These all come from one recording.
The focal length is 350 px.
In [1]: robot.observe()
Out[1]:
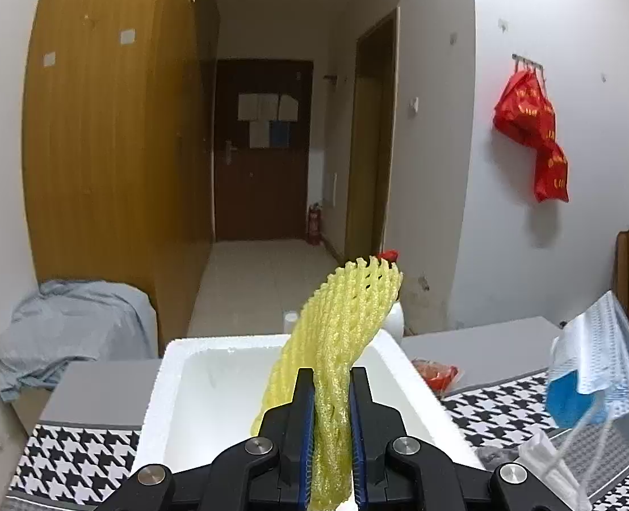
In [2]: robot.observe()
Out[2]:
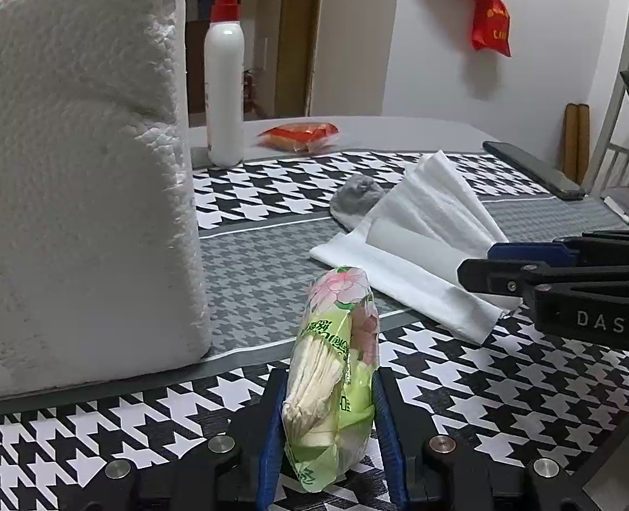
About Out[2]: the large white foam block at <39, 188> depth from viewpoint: 8.1 cm.
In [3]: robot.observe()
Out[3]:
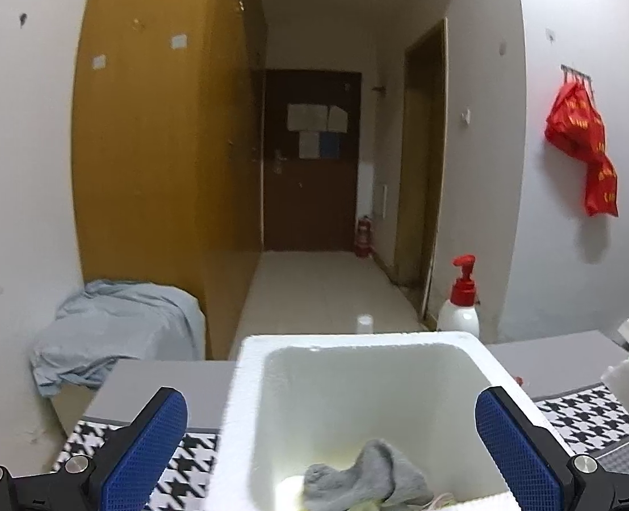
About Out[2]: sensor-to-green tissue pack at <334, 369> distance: 10.0 cm.
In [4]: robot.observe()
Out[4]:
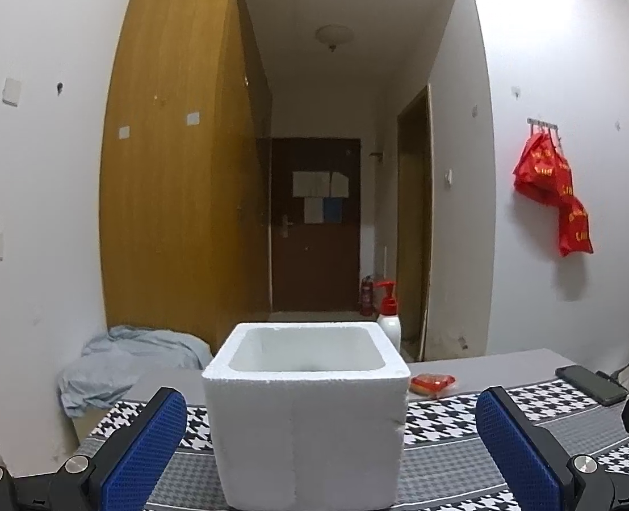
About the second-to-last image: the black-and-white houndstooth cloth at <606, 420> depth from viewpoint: 31.3 cm.
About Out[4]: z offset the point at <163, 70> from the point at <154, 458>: 134.2 cm.
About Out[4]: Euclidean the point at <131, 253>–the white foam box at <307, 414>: 149.7 cm.
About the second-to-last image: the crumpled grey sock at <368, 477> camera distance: 20.0 cm.
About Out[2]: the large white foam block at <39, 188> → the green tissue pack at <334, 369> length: 10.7 cm.
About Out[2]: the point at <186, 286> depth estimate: 12.4 cm.
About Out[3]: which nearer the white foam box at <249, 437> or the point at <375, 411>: The white foam box at <249, 437>.
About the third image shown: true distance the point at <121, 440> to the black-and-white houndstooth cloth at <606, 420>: 54.0 cm.
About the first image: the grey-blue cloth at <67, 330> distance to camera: 96.0 cm.
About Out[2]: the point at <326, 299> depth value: 12.2 cm.
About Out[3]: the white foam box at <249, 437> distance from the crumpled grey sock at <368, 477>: 10.4 cm.
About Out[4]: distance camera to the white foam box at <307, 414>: 27.2 cm.
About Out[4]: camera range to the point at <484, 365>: 64.7 cm.
